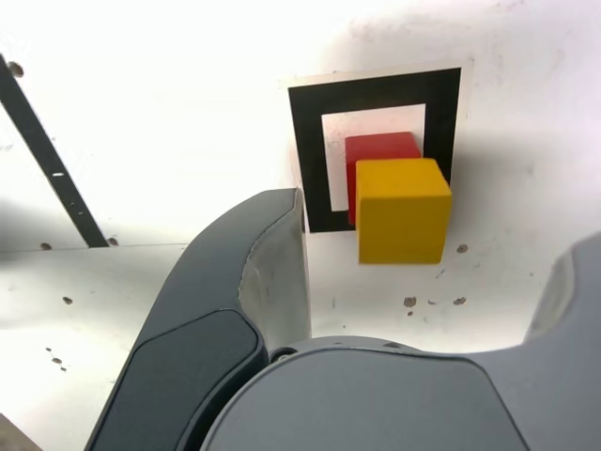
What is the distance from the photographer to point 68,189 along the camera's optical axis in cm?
27.5

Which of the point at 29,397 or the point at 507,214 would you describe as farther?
the point at 29,397

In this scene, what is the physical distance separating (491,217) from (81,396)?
1.671 ft

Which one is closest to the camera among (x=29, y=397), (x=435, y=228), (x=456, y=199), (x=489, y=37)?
(x=435, y=228)

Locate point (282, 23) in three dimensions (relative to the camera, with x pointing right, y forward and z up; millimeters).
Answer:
(-8, 197, 109)

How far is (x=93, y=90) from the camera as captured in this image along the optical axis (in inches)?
9.03

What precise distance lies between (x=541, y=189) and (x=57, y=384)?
549mm

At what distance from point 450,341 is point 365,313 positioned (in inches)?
3.35

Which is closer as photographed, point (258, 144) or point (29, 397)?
point (258, 144)

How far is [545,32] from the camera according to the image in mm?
188

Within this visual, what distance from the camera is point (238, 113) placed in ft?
0.750

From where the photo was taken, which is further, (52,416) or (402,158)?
(52,416)

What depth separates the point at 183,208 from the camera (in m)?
0.275

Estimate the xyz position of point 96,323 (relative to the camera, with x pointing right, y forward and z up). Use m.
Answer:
(-0.204, 0.369, -0.099)

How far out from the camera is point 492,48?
0.194 metres

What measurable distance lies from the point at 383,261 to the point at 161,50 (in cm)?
17.3

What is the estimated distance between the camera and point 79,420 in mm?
499

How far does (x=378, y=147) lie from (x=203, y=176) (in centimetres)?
12.3

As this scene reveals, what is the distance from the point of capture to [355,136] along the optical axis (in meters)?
0.229

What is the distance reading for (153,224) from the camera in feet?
0.941

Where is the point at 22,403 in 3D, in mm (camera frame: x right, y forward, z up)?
(-369, 487, -238)

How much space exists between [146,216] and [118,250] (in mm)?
49

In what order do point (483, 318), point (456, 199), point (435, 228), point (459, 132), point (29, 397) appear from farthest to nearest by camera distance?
point (29, 397) > point (483, 318) > point (456, 199) > point (459, 132) > point (435, 228)
